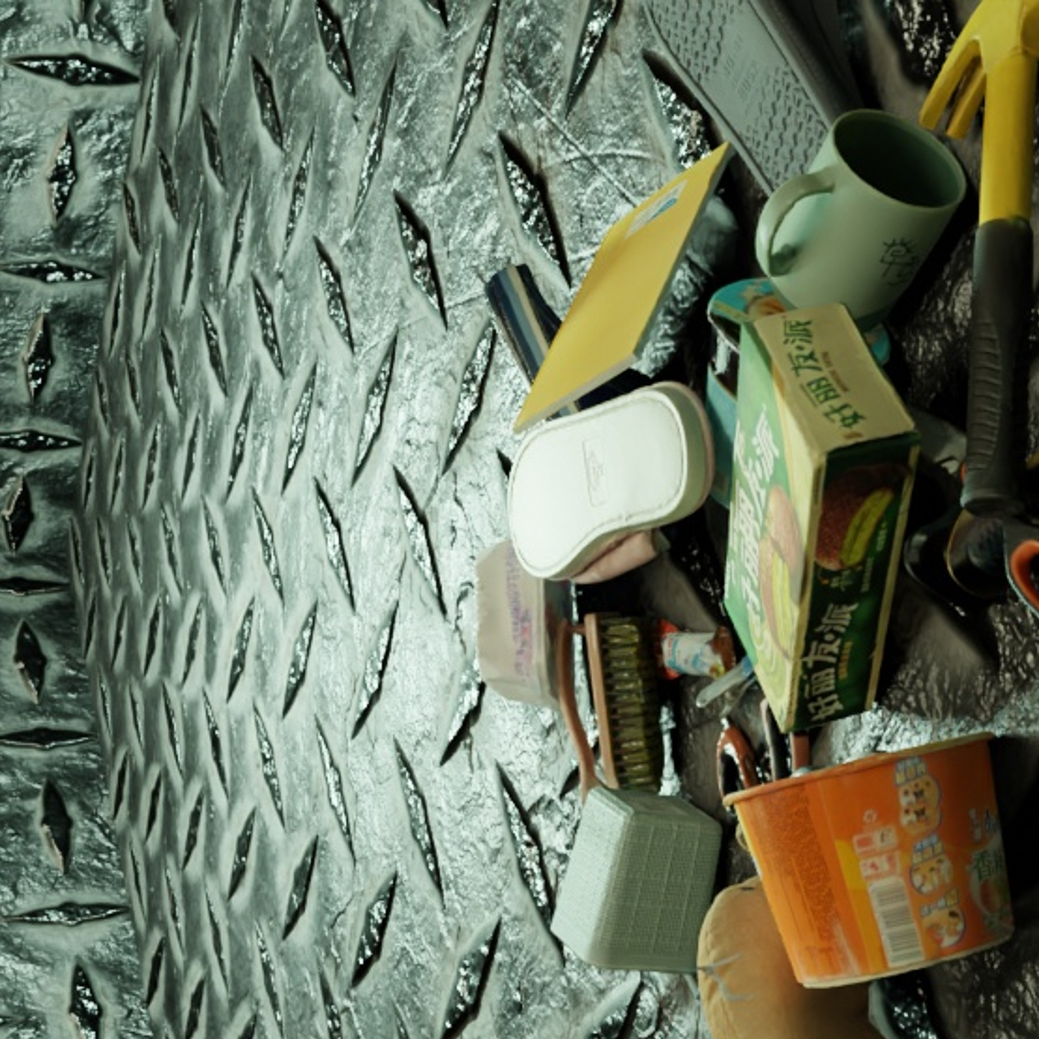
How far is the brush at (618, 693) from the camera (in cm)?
127.3
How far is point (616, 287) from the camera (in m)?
1.173
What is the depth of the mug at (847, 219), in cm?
97.5
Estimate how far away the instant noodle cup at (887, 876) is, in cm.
93.2
